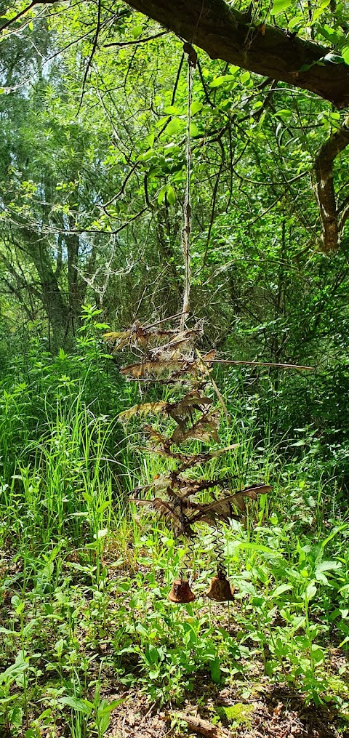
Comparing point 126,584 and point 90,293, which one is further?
point 90,293

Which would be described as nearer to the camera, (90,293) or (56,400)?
(56,400)

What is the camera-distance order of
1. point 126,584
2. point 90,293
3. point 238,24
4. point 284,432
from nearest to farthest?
point 238,24 → point 126,584 → point 284,432 → point 90,293

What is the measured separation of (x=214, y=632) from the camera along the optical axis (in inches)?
72.6

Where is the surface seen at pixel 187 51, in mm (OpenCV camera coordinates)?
(35, -866, 1354)

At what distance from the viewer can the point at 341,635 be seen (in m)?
1.90

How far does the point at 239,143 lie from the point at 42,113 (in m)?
3.26

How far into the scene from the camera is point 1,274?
7020 millimetres

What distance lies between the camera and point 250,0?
1.54 metres

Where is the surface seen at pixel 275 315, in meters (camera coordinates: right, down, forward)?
(0.91, -0.48, 4.44)

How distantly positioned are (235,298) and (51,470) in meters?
3.09

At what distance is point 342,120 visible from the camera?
92.4 inches

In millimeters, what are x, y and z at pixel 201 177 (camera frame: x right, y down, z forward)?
(202, -1419, 3664)

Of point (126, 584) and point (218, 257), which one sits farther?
point (218, 257)

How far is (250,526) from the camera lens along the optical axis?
2500 mm

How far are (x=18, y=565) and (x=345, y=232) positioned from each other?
3022 millimetres

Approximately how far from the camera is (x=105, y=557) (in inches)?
90.3

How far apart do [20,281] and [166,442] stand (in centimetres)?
663

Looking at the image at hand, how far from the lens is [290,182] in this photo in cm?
310

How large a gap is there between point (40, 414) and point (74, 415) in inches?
16.1

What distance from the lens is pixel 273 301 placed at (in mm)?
4406

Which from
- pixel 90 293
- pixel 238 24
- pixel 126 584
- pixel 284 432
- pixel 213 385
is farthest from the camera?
pixel 90 293

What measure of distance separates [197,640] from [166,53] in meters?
4.24
